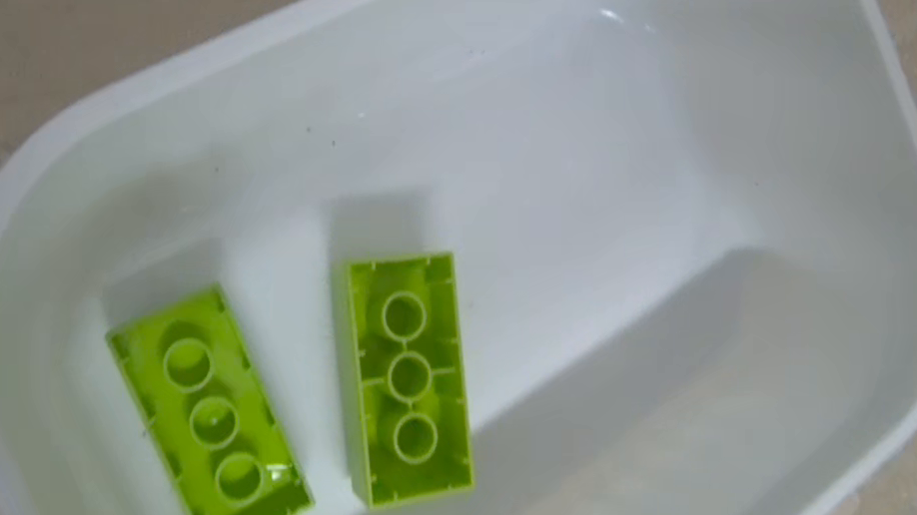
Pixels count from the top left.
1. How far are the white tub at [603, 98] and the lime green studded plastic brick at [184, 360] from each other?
0.161 meters
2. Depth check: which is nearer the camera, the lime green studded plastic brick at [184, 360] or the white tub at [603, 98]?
the lime green studded plastic brick
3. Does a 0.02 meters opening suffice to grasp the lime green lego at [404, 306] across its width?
no
